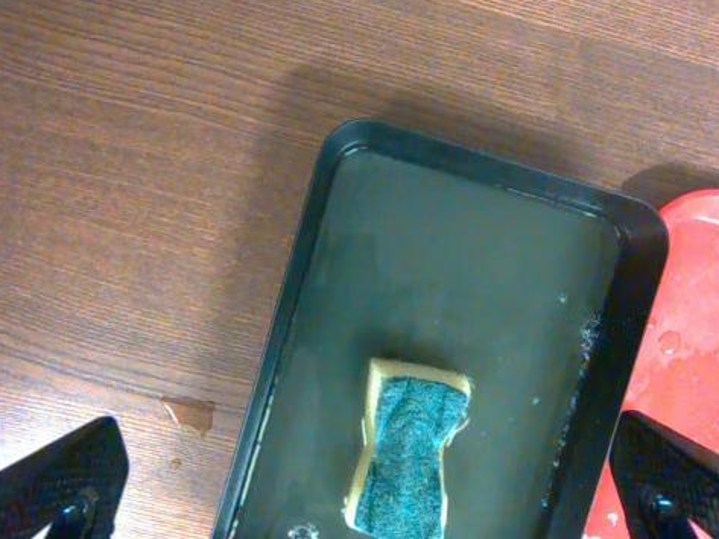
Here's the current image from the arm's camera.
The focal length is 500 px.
Aligning the claw with the sponge in the tool frame takes 1.3cm to the right and 15.9cm down.
Compared with the jaws, the dark tray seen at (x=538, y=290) is off to the right.
The fingertips would draw level with the dark tray after a forward move of 18.6cm.
